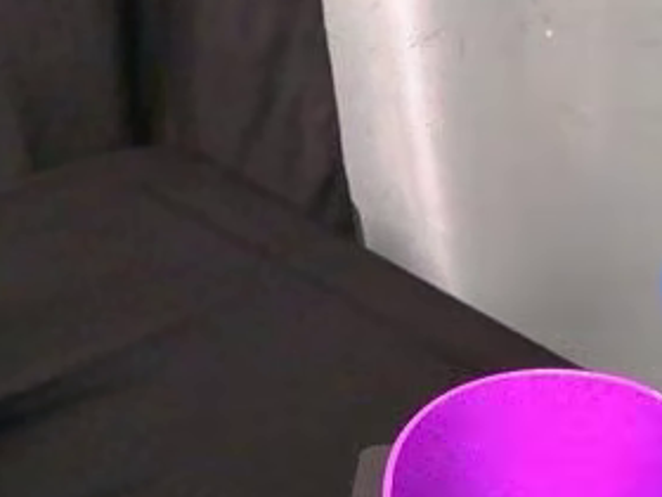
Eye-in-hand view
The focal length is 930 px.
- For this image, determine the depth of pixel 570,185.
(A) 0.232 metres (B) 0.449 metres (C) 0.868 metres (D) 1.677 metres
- (C)
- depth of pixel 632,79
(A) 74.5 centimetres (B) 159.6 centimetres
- (A)
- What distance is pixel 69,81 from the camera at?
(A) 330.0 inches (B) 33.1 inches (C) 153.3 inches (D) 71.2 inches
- (B)
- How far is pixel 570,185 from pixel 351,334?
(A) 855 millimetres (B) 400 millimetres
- (B)
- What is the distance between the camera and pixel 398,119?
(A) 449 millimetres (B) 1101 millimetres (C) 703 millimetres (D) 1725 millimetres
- (B)
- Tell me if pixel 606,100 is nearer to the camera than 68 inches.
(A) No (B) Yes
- (B)
